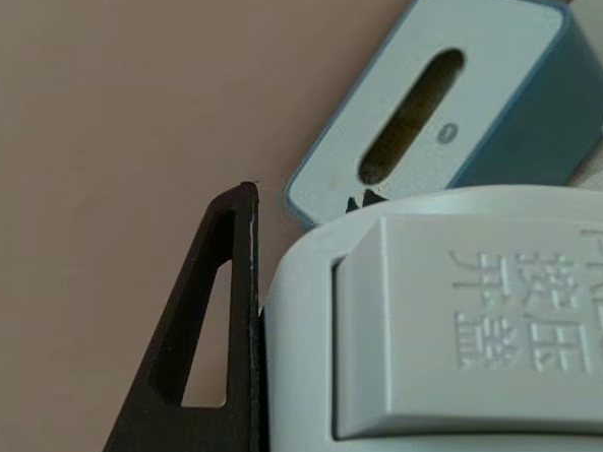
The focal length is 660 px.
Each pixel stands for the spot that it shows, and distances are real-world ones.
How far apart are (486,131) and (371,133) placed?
0.08 m

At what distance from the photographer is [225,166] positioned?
44.3 centimetres

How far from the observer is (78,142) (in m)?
0.38

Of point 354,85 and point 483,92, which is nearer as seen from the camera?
point 483,92

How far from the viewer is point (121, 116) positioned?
1.273ft

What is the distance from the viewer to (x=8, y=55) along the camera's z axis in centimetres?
34.0

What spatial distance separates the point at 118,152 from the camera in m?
0.40

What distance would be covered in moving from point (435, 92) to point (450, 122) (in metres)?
0.03

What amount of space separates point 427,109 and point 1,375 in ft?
1.10

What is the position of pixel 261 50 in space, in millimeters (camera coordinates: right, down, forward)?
(-25, -109, 411)

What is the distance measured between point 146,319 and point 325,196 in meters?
0.17

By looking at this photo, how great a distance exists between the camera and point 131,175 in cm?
41.2

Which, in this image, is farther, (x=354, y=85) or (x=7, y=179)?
(x=354, y=85)

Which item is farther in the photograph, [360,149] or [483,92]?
[360,149]

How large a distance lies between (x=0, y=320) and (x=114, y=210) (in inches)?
4.17

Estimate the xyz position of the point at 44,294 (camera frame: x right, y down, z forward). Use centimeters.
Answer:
(-17.1, 4.5, 42.6)

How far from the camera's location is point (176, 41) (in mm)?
381

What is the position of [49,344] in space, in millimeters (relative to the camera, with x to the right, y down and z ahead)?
(-177, 83, 450)

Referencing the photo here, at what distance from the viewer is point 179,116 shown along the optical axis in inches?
16.02

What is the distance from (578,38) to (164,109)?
23.3cm

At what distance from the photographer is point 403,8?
0.45 meters
